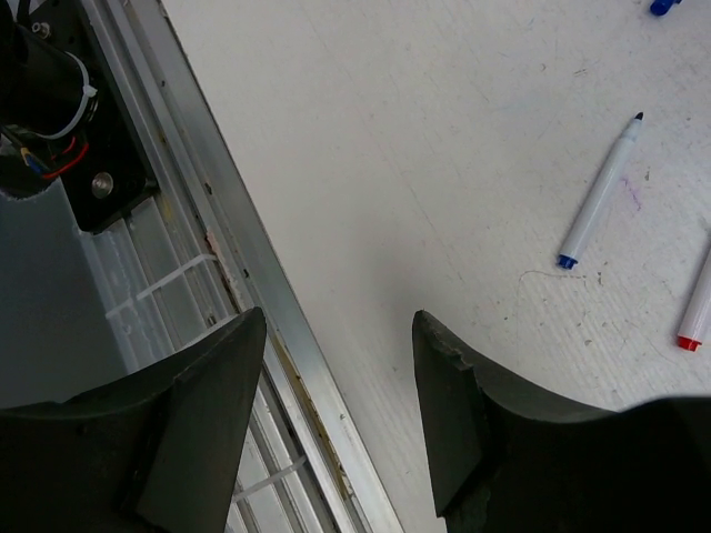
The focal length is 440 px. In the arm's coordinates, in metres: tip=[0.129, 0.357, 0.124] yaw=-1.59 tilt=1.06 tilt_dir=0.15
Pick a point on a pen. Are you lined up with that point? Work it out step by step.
Pen: at (598, 199)
Where the gripper would land if lowered straight down: (400, 327)
Gap right in the picture ≈ 0.107 m
Gap up in the picture ≈ 0.066 m
Picture right, in the arm's axes = (cos(yaw), sin(yaw)) = (cos(-1.59), sin(-1.59)) = (-0.019, -1.000)
Picture up, in the arm's axes = (-sin(yaw), cos(yaw)) = (1.000, -0.019)
Move = gap right * picture right + gap up * picture up = 0.107 * (-0.019, -1.000) + 0.066 * (1.000, -0.019) = (0.064, -0.108) m
Target = tip + move = (0.129, 0.357) + (0.064, -0.108) = (0.193, 0.249) m
Distance to move = sqrt(0.064^2 + (-0.108)^2) = 0.126 m
Lined up (within 0.02 m)? 0.126 >= 0.02, so no
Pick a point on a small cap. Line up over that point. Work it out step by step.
Small cap: at (567, 261)
Where the gripper would land if lowered straight down: (400, 327)
Gap right in the picture ≈ 0.089 m
Gap up in the picture ≈ 0.034 m
Picture right, in the arm's axes = (cos(yaw), sin(yaw)) = (cos(-1.59), sin(-1.59)) = (-0.019, -1.000)
Picture up, in the arm's axes = (-sin(yaw), cos(yaw)) = (1.000, -0.019)
Move = gap right * picture right + gap up * picture up = 0.089 * (-0.019, -1.000) + 0.034 * (1.000, -0.019) = (0.032, -0.090) m
Target = tip + move = (0.129, 0.357) + (0.032, -0.090) = (0.161, 0.267) m
Distance to move = sqrt(0.032^2 + (-0.090)^2) = 0.096 m
Already lined up (within 0.02 m)? 0.096 >= 0.02, so no
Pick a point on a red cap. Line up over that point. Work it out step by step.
Red cap: at (690, 344)
Where the gripper would land if lowered straight down: (400, 327)
Gap right in the picture ≈ 0.143 m
Gap up in the picture ≈ -0.008 m
Picture right, in the arm's axes = (cos(yaw), sin(yaw)) = (cos(-1.59), sin(-1.59)) = (-0.019, -1.000)
Picture up, in the arm's axes = (-sin(yaw), cos(yaw)) = (1.000, -0.019)
Move = gap right * picture right + gap up * picture up = 0.143 * (-0.019, -1.000) + (-0.008) * (1.000, -0.019) = (-0.011, -0.143) m
Target = tip + move = (0.129, 0.357) + (-0.011, -0.143) = (0.118, 0.214) m
Distance to move = sqrt((-0.011)^2 + (-0.143)^2) = 0.143 m
Already lined up (within 0.02 m)? 0.143 >= 0.02, so no
